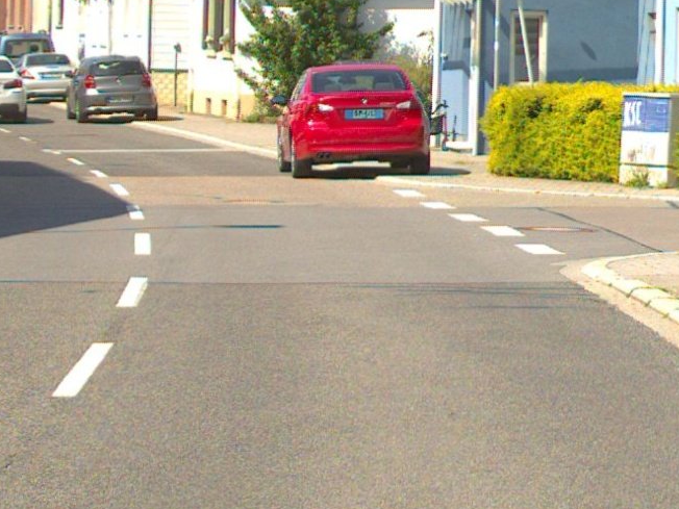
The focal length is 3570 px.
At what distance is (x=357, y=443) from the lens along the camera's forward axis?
13843 millimetres

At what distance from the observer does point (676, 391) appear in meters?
15.9

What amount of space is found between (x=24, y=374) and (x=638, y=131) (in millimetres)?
26252

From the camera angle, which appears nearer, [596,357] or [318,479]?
[318,479]

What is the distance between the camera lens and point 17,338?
63.1ft

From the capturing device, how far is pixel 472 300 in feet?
72.3

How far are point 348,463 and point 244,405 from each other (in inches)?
91.1

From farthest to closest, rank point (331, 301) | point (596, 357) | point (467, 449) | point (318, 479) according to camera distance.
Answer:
1. point (331, 301)
2. point (596, 357)
3. point (467, 449)
4. point (318, 479)

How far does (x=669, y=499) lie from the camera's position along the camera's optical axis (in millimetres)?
12086

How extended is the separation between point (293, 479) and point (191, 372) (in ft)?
14.4

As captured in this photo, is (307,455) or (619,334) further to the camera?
(619,334)

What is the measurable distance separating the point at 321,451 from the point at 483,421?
4.31ft

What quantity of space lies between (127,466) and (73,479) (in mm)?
423

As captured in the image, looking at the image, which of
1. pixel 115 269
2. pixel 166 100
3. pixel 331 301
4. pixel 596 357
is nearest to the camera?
pixel 596 357

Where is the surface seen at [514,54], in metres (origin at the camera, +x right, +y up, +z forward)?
(2.71, 3.07, 55.20)

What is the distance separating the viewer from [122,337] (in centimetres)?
1915

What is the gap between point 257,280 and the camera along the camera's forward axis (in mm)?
24477

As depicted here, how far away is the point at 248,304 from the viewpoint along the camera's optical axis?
2204 centimetres

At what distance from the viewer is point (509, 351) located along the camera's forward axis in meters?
18.1

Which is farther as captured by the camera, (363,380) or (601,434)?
(363,380)

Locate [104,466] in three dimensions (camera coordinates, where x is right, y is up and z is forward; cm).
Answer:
(-87, -78, 1332)

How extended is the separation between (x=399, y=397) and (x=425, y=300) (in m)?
6.32

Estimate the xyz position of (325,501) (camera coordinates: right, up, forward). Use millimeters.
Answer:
(-47, -824, 12090)
